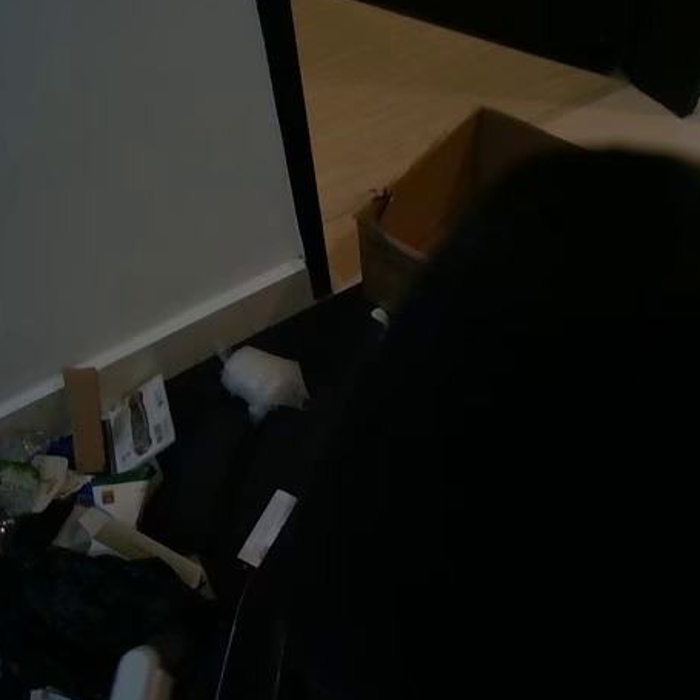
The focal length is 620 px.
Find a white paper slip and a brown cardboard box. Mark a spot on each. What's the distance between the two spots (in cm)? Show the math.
White paper slip: at (268, 531), depth ≈ 71.3 cm
Brown cardboard box: at (405, 222), depth ≈ 88.5 cm
Gap in the image plane ≈ 42.8 cm
Depth gap = 88.5 − 71.3 = 17.2 cm
Distance = √(gap in the image plane² + depth gap²) = √(42.8² + 17.2²) = 46.1 cm
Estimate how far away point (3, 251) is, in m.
0.60
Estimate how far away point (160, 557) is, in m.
0.69
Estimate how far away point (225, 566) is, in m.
0.70
